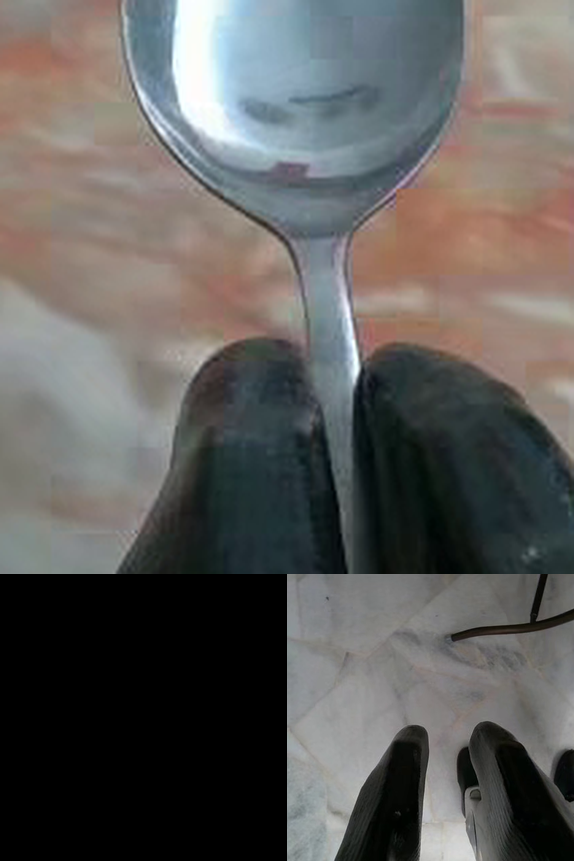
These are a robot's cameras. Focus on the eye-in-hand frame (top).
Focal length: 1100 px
> Tell which is farther away: the metal spoon at x=297, y=9 or pixel x=122, y=310.
pixel x=122, y=310
> Estimate the camera's range to pixel x=289, y=1. Answer in meters. Roughly is fine.
approximately 0.13 m
> How far does pixel x=146, y=411 sit from pixel x=308, y=14? Answer in meters. Roughly is fine.
approximately 0.08 m
> Is pixel x=146, y=411 farther from the camera than pixel x=564, y=529?
yes
> Distance, pixel x=122, y=310 to the metal spoon at x=297, y=9? Answer in meters. Roughly is fine.
approximately 0.09 m
> Tell me which of pixel x=308, y=14 and pixel x=144, y=333 sits nearer to the lens.
pixel x=308, y=14
> What distance separates pixel x=564, y=529 from pixel x=289, y=1? Answer in meters. Roughly is fine.
approximately 0.08 m
> Distance from camera to pixel x=515, y=531: does it exceed 0.16 m?
no
